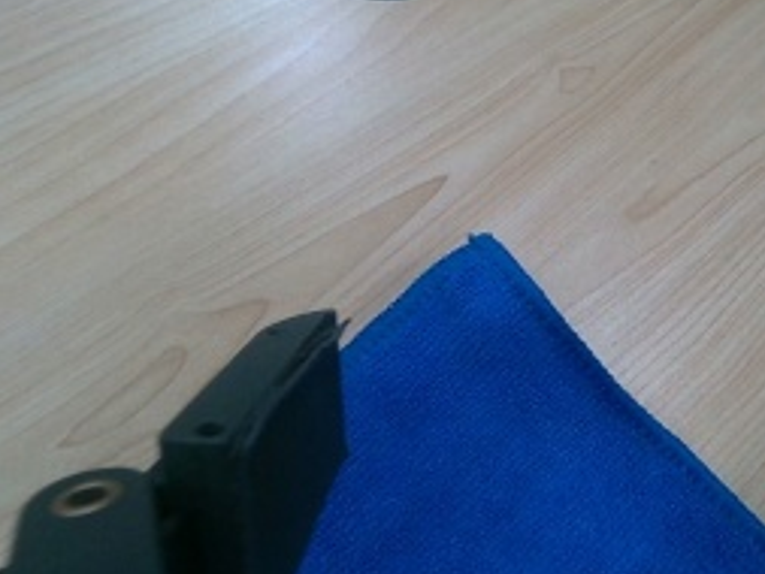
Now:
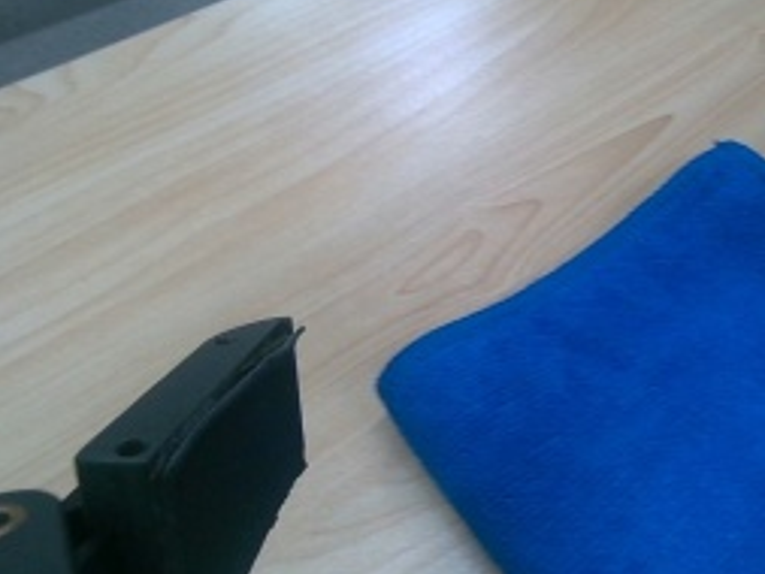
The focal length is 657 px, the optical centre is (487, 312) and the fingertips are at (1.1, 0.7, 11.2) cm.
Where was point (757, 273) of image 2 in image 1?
[512, 406]
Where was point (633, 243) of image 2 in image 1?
[363, 372]
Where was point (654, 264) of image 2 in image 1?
[389, 399]
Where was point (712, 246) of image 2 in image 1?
[460, 372]
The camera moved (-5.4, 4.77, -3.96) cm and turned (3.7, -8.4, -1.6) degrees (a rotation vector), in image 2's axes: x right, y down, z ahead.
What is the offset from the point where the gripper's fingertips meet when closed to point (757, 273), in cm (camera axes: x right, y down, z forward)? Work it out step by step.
In image 1: (512, 406)
Lens distortion: small
Without the rotation = (512, 406) rotated by (-3.7, 8.4, 1.6) degrees = (607, 454)
Shift in y = 454 − 273 = 181 px
Pixels from centre = 454 − 312 = 142 px
Depth = (focal length × move down − pixels from centre × move ahead) / shift = (657 × 4.77 − 142 × (-3.96)) / 181 = (3133.89 − (-562.32)) / 181 = 3696.21 / 181 = 20.4 cm
Right of the camera = (x − centre x) × depth / focal length = (757 − 487) × 20.4 / 657 = 8.4 cm
Down from the camera = (y − centre y) × depth / focal length = (273 − 312) × 20.4 / 657 = -1.2 cm
From the fingertips = (right, down, depth) − fingertips = (8.4, -1.2, 20.4) − (1.1, 0.7, 11.2) = (7.3, -1.9, 9.2) cm
Between the fingers? no
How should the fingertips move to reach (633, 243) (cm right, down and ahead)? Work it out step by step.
In image 1: (363, 372)
Lens distortion: small
Without the rotation = (363, 372) rotated by (-3.7, 8.4, 1.6) degrees = (458, 412)
Shift in x = 458 − 633 = -175 px
Pixels from centre = 458 − 487 = -29 px
Depth = (focal length × move right − pixels from centre × move ahead) / shift = (657 × (-5.4) − (-29) × (-3.96)) / (-175) = (-3547.8 − 114.84) / (-175) = -3662.64 / (-175) = 20.9 cm
Right of the camera = (x − centre x) × depth / focal length = (633 − 487) × 20.9 / 657 = 4.6 cm
Down from the camera = (y − centre y) × depth / focal length = (243 − 312) × 20.9 / 657 = -2.2 cm
From the fingertips = (right, down, depth) − fingertips = (4.6, -2.2, 20.9) − (1.1, 0.7, 11.2) = (3.5, -2.9, 9.7) cm
Between the fingers? no
